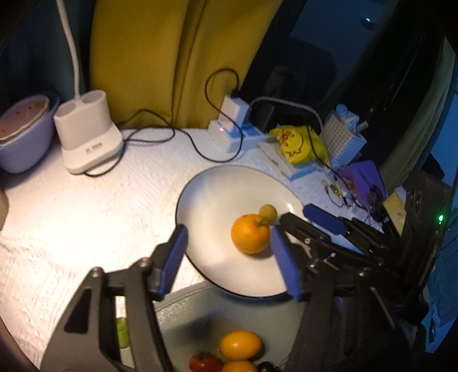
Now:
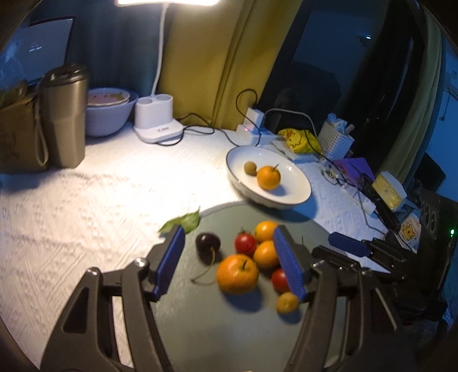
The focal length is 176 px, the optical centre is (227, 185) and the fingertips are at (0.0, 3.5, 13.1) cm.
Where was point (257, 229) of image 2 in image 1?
[224, 345]
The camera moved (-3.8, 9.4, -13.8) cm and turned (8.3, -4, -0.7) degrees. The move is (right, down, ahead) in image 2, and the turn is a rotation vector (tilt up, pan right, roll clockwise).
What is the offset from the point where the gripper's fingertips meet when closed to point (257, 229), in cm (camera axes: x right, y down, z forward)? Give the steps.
Match in image 1: (224, 345)
Lens distortion: too large to triangulate
Depth by eye ≈ 21.6 cm
Right of the camera ≈ 3.8 cm
Down from the camera ≈ 5.6 cm
From the fingertips = (right, down, depth) − fingertips = (3.8, 5.6, 21.6) − (0.0, 3.5, 13.1) = (3.8, 2.1, 8.5) cm
Between the fingers? no
